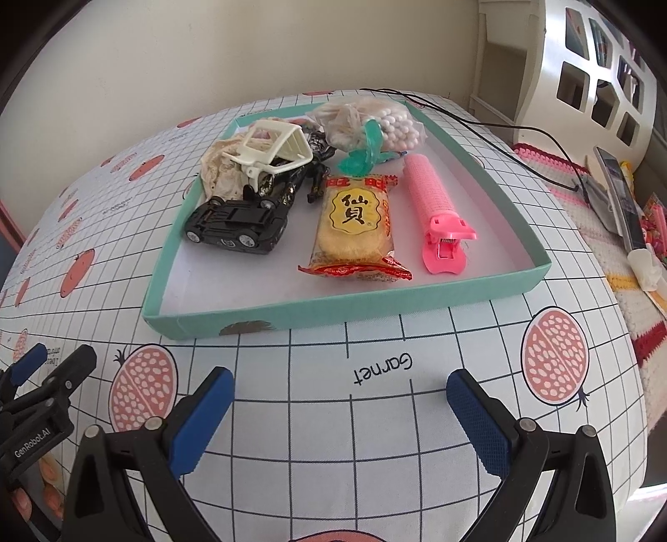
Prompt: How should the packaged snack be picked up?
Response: Grip it gently so the snack inside doesn't get crushed.

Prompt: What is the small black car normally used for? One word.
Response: Play

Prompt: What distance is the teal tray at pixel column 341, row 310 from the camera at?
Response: 0.12 m

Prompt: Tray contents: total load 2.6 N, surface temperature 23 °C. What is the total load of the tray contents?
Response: 2.6 N

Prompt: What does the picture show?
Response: A gripper faces a shallow tray of small items, including a toy car, a wrapped snack and a pink plastic object, on a table with a grid and fruit pattern.

